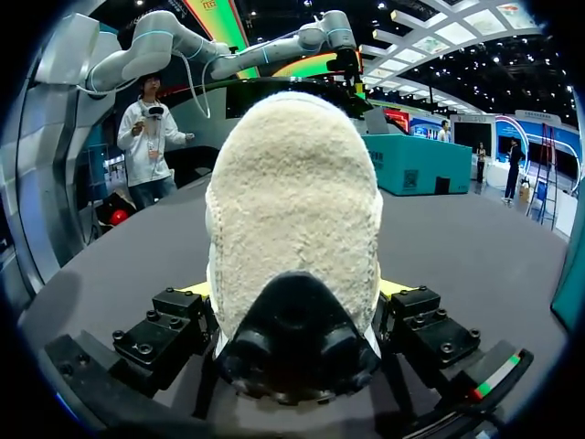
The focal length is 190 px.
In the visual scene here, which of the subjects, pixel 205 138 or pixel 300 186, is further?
pixel 205 138

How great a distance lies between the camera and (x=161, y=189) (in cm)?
127.7

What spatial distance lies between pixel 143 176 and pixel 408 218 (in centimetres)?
159.9

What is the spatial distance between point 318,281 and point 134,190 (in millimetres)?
1643

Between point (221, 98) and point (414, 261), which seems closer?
point (414, 261)

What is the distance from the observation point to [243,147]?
0.209ft

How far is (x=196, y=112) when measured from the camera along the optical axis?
2251mm

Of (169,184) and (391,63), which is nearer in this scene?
(169,184)

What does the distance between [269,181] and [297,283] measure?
34 mm

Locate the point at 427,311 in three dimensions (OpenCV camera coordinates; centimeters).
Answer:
(5.7, 4.3, 6.0)

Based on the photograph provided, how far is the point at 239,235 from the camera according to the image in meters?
0.06

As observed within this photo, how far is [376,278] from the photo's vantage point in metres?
0.07

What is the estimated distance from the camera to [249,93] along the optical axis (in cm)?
222.8

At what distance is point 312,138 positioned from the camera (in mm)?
63

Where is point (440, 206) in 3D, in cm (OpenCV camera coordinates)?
(30.9, -1.1, 32.6)

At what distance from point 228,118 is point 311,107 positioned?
107.25 inches

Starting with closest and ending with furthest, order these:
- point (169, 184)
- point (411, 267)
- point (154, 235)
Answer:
1. point (411, 267)
2. point (154, 235)
3. point (169, 184)

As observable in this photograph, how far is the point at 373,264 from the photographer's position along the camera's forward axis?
6.5cm

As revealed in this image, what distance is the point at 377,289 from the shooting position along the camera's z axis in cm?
6.9

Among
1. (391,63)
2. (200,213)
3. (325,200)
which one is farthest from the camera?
(391,63)

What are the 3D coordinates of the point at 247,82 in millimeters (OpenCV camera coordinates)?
(-642, -1757, 2167)

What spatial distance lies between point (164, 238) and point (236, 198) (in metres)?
0.25

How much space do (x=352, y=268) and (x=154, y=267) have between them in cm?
21.3
